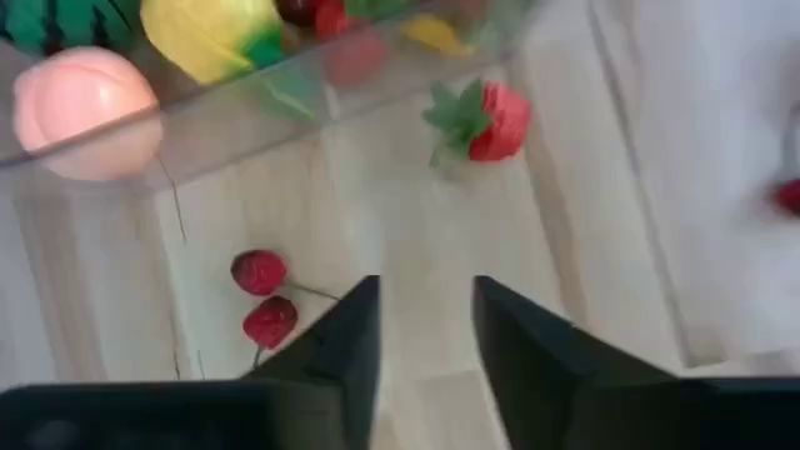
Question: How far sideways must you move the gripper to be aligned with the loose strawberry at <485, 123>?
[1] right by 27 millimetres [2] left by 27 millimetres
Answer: [1] right by 27 millimetres

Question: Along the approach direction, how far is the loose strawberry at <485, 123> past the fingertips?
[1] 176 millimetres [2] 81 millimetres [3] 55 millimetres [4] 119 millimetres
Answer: [2] 81 millimetres

